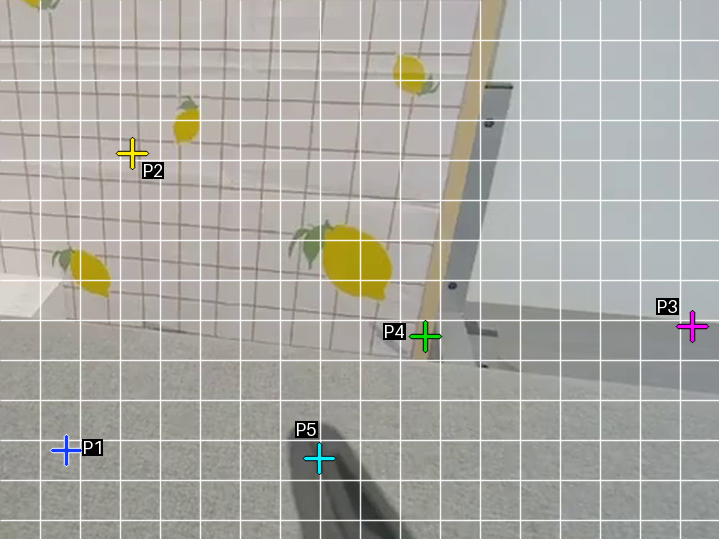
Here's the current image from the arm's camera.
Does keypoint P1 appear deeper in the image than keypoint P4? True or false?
false

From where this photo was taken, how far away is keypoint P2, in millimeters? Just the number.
879

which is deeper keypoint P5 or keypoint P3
keypoint P3

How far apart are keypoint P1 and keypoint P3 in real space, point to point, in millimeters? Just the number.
1031

